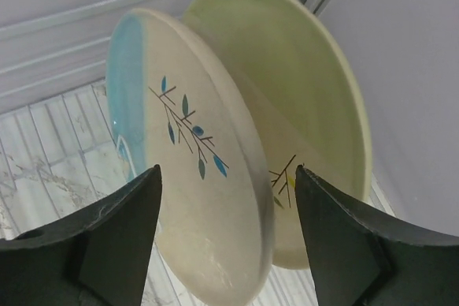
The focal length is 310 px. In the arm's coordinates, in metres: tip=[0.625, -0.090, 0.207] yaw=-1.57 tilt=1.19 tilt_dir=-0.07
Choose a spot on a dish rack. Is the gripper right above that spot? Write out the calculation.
Dish rack: at (49, 161)
Spot straight below the gripper: (227, 176)
Error right in the image ≈ -0.148 m
Error up in the image ≈ 0.042 m
Image right, in the arm's axes = (cos(yaw), sin(yaw)) = (cos(-1.57), sin(-1.57)) = (0.001, -1.000)
Image up, in the arm's axes = (-sin(yaw), cos(yaw)) = (1.000, 0.001)
Move = error right × image right + error up × image up = -0.148 × (0.001, -1.000) + 0.042 × (1.000, 0.001) = (0.042, 0.148) m
New position = tip + move = (0.625, -0.090) + (0.042, 0.148) = (0.667, 0.058) m
Length of the move = √(0.042² + 0.148²) = 0.154 m
Lined up (within 0.02 m)? 0.154 ≥ 0.02, so no
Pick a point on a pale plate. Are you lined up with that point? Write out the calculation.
Pale plate: at (186, 123)
Spot straight below the gripper: (227, 176)
Error right in the image ≈ -0.020 m
Error up in the image ≈ 0.034 m
Image right, in the arm's axes = (cos(yaw), sin(yaw)) = (cos(-1.57), sin(-1.57)) = (0.001, -1.000)
Image up, in the arm's axes = (-sin(yaw), cos(yaw)) = (1.000, 0.001)
Move = error right × image right + error up × image up = -0.020 × (0.001, -1.000) + 0.034 × (1.000, 0.001) = (0.034, 0.020) m
New position = tip + move = (0.625, -0.090) + (0.034, 0.020) = (0.659, -0.070) m
Length of the move = √(0.034² + 0.020²) = 0.039 m
Lined up (within 0.02 m)? 0.039 ≥ 0.02, so no
